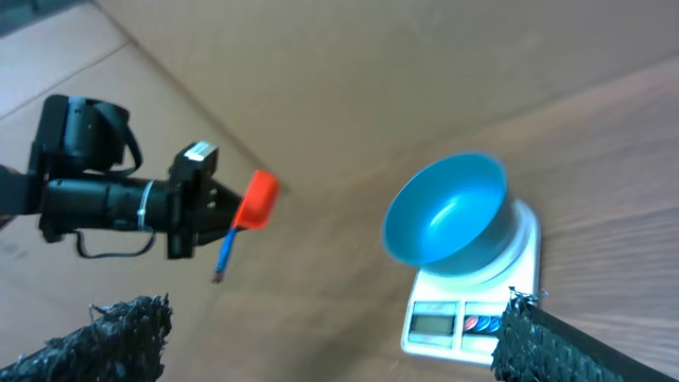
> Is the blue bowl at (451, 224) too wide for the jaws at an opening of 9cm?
Yep.
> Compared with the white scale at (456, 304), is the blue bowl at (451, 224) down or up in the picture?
Up.
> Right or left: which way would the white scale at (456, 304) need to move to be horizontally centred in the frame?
Left.
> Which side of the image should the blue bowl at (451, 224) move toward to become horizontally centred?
Left.
